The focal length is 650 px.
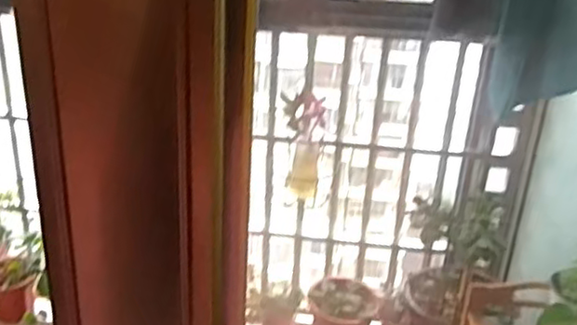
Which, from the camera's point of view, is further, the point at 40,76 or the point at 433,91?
the point at 433,91

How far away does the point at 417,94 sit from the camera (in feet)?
6.233

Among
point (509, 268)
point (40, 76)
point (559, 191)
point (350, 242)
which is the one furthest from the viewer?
point (350, 242)

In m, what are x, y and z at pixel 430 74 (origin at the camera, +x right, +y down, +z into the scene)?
(0.401, -0.251, 1.865)

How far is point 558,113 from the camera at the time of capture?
1.728 meters

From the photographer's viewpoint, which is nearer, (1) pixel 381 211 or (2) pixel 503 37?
(2) pixel 503 37

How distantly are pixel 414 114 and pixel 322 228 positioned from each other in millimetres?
480

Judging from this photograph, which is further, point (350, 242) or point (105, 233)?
point (350, 242)

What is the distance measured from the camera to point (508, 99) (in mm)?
761

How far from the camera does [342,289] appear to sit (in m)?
2.047

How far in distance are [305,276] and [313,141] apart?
2.956 feet

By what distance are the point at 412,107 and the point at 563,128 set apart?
40.6 centimetres

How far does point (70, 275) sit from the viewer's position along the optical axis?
301 millimetres

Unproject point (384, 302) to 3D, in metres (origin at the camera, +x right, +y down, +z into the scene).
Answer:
(0.300, 0.438, 2.056)

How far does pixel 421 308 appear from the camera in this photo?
1.798m

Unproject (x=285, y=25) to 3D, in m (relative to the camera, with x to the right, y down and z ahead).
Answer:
(-0.010, -0.389, 1.835)

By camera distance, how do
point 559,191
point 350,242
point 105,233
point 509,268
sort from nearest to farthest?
point 105,233 < point 559,191 < point 509,268 < point 350,242

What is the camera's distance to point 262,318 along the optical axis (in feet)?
7.022

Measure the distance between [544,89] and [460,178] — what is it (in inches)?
49.12

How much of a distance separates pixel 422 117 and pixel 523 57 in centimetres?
119.6

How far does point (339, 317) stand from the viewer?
6.357 ft

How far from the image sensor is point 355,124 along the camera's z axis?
195.8 cm

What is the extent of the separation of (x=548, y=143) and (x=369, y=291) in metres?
0.699
